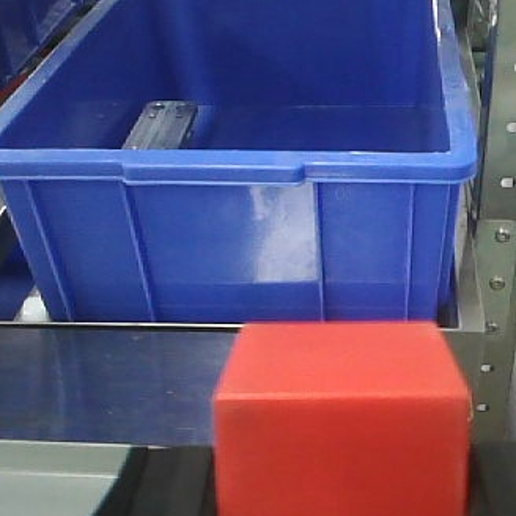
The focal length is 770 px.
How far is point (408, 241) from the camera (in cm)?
56.3
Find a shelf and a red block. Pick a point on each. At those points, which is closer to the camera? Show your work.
Shelf: at (40, 375), depth ≈ 54.0 cm
Red block: at (345, 457), depth ≈ 10.5 cm
Depths: 10.5 < 54.0
Answer: red block
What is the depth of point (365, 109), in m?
0.959
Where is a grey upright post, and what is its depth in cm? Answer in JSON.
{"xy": [515, 123], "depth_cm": 65.8}
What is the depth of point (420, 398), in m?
0.102
